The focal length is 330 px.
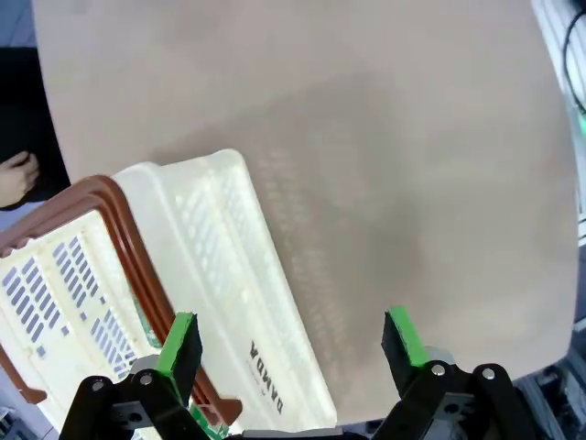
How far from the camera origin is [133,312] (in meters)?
0.409

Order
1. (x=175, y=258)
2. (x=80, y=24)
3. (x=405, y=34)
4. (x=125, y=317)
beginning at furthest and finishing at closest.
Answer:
(x=125, y=317) > (x=80, y=24) > (x=405, y=34) > (x=175, y=258)

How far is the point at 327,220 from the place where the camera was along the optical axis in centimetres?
33.4

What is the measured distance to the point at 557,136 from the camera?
0.267m

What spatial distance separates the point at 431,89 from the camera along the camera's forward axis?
11.05 inches

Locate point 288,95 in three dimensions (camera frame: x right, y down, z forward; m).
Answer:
(-0.002, -0.125, 0.304)

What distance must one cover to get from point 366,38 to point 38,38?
17.34 inches

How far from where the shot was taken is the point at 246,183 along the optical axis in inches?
12.63

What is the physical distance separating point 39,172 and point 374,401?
0.722 metres

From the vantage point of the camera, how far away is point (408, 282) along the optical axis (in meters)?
0.340

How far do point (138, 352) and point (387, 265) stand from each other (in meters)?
0.356

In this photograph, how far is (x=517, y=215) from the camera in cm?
30.0

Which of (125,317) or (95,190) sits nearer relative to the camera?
(95,190)

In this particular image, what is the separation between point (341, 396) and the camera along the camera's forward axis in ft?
1.305

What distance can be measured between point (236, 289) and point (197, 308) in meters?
0.071

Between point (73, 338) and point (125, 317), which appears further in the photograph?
point (125, 317)

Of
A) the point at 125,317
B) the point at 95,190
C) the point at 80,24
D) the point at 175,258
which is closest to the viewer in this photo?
the point at 95,190

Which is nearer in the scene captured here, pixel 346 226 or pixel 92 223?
pixel 346 226

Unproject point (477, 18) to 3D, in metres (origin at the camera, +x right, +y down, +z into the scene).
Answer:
(0.187, -0.207, 0.249)

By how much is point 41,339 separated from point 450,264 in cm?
44.9

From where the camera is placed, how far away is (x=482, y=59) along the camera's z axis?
261mm

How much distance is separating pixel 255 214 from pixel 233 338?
146mm

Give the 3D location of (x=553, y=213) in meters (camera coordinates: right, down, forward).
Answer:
(0.295, -0.014, 0.291)
